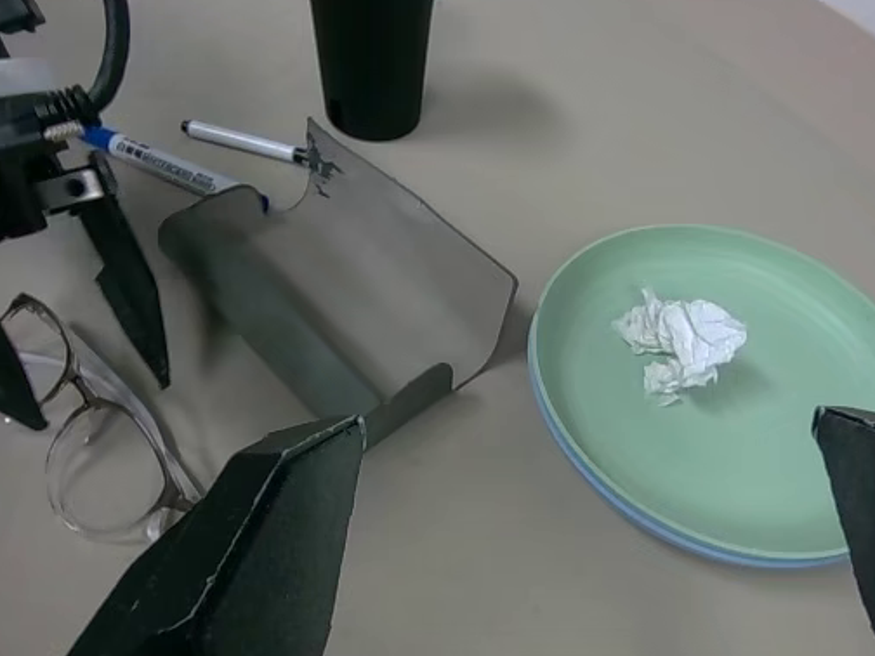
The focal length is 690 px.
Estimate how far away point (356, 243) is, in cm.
36.0
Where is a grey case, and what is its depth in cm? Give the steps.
Pixel: (337, 302)
Endpoints: (261, 356), (421, 200)
Span in pixels = √((421 − 261)² + (356 − 200)²) = 223 px
Physical span ≈ 10.8 cm
Depth = focal length × physical span / span in pixels = 690 × 10.8 / 223 = 33.4 cm
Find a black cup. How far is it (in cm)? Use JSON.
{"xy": [375, 35], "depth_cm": 37.0}
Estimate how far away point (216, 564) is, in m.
0.06
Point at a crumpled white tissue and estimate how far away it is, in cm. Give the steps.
Pixel: (679, 337)
Endpoints: (643, 373), (710, 303)
Span in pixels = √((710 − 643)² + (373 − 303)²) = 97 px
Physical span ≈ 4.4 cm
Depth = focal length × physical span / span in pixels = 690 × 4.4 / 97 = 31.3 cm
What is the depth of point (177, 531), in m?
0.07
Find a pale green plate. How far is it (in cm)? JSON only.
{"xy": [766, 441], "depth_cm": 31.5}
